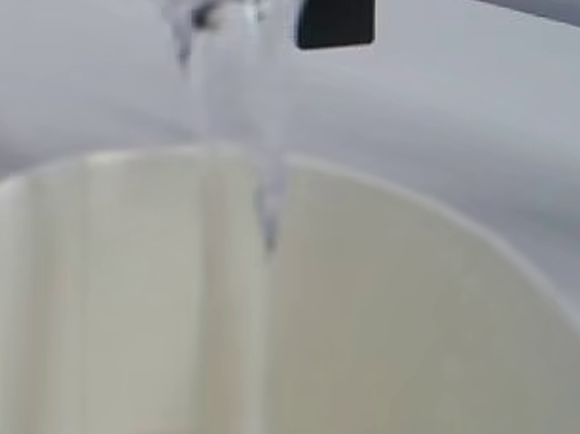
[request] Are the camera and the point at <478, 19> separated by more than 130 centimeters? Reply YES or NO.
[reply] NO
[request] Work out which of the point at <516, 232> and the point at <23, 237> is closer to the camera. Tell me briefly.
[reply] Should be the point at <23, 237>.
[request] In this image, is the point at <529, 8> over 140 centimeters away from the camera? Reply YES or NO.
[reply] NO
